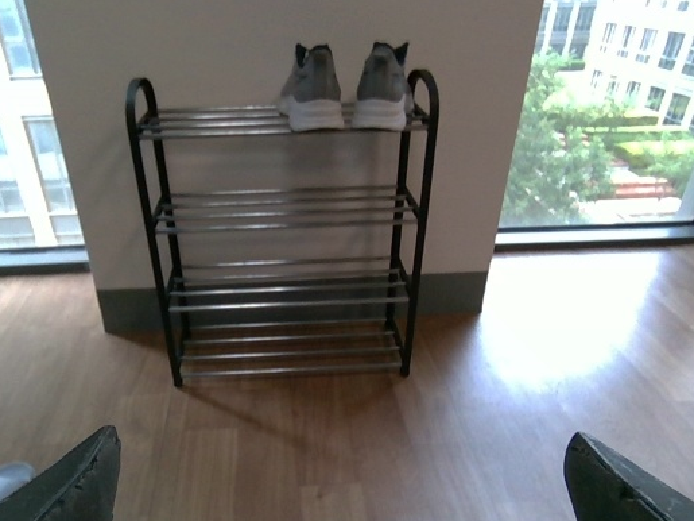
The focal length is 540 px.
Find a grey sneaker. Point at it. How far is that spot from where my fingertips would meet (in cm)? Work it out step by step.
Where the fingertips would meet: at (341, 445), depth: about 10.0 cm
Grey sneaker: at (309, 101), depth: about 80.8 cm
Forward = object depth - fingertip depth = 80.8 - 10.0 = 70.8 cm
Right of the fingertips: about 0.7 cm
Down from the fingertips: about -35.9 cm
Distance = sqrt(forward^2 + right^2 + down^2) = sqrt(70.8^2 + 0.7^2 + (-35.9)^2) = 79.4 cm
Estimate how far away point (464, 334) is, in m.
1.241
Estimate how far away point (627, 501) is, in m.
0.082
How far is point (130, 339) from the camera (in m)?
1.234
